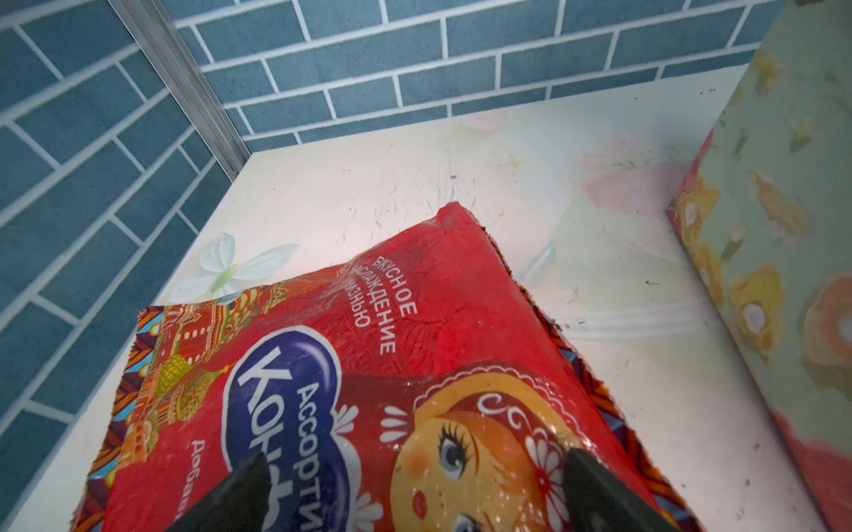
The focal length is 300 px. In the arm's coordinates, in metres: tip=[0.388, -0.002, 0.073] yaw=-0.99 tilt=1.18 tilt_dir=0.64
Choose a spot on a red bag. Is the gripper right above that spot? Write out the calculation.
Red bag: at (388, 370)
Where the gripper would land: (416, 454)
Error right in the picture ≈ -0.009 m
Error up in the picture ≈ 0.024 m
Picture right, in the arm's axes = (cos(yaw), sin(yaw)) = (cos(-0.99), sin(-0.99)) = (0.549, -0.836)
Picture up, in the arm's axes = (-sin(yaw), cos(yaw)) = (0.836, 0.549)
Move = error right · picture right + error up · picture up = -0.009 · (0.549, -0.836) + 0.024 · (0.836, 0.549) = (0.015, 0.021) m
Target = tip + move = (0.388, -0.002) + (0.015, 0.021) = (0.403, 0.019) m
Length of the move = √(0.015² + 0.021²) = 0.026 m
Lined up (within 0.02 m)? 0.026 ≥ 0.02, so no
